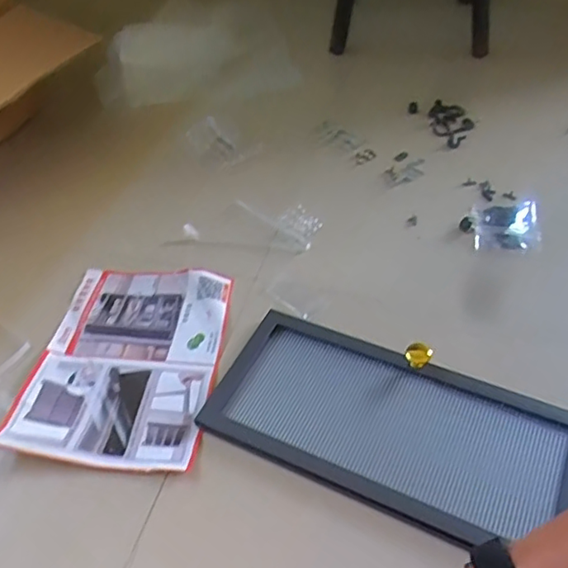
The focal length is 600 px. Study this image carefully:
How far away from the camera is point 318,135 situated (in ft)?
3.330

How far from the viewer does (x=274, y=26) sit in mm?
1252

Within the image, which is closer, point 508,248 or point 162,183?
point 508,248

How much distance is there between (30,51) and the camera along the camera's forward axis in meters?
0.951

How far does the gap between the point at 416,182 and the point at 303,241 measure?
0.211m

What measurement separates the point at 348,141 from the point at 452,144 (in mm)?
167

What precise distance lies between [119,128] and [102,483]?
0.675 m

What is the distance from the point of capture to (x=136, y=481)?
0.578 m

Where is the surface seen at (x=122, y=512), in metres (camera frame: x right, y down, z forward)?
(-0.149, 0.210, 0.556)

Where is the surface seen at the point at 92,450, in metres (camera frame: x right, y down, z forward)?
(-0.195, 0.169, 0.613)

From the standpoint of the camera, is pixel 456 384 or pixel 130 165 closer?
pixel 456 384

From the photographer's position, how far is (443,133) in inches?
39.71

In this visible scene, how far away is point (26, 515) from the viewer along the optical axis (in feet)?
1.843

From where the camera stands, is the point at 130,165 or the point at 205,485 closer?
the point at 205,485

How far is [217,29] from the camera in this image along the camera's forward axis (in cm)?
128.1

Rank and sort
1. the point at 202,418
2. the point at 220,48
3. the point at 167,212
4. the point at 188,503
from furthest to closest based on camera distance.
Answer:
the point at 220,48
the point at 167,212
the point at 202,418
the point at 188,503

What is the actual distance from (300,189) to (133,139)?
12.13 inches

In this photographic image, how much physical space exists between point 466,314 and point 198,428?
0.346m

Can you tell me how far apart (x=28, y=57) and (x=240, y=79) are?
0.506 meters

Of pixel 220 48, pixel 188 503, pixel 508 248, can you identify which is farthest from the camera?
pixel 220 48

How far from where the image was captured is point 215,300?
0.747 m

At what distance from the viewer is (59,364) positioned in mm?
695

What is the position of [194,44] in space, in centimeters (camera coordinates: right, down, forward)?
(-19.5, -52.0, 131.5)
